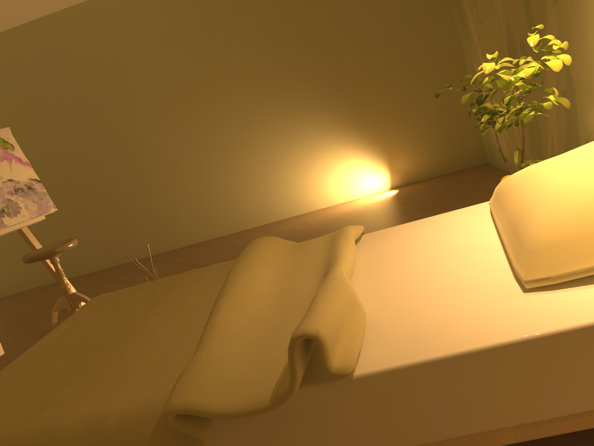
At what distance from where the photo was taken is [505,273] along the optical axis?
125 cm

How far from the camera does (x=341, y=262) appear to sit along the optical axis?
1.36m

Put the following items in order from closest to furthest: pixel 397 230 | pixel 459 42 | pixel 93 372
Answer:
pixel 93 372
pixel 397 230
pixel 459 42

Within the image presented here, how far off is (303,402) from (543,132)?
2664 mm

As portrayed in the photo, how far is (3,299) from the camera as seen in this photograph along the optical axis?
206 inches

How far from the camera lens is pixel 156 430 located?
3.30ft

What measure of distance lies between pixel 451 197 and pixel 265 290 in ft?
8.65

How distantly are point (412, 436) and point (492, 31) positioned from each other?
127 inches

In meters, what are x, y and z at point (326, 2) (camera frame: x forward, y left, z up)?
(4.44, -0.25, 1.90)

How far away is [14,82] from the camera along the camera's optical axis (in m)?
4.84

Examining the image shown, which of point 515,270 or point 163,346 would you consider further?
point 163,346

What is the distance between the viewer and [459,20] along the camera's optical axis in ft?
14.0

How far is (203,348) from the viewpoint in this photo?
111 centimetres

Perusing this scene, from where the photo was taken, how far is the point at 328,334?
3.20ft

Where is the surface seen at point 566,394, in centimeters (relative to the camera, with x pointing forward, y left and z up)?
(97, -51, -32)

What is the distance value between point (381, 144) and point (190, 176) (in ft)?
5.98

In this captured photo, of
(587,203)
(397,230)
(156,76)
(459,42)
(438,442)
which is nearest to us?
(438,442)

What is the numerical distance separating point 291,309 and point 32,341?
273 centimetres

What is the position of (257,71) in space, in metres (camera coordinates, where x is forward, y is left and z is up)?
(4.63, 0.36, 1.36)

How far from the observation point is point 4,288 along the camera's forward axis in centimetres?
535

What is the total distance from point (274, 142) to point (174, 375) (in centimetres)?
377

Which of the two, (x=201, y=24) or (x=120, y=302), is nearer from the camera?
(x=120, y=302)
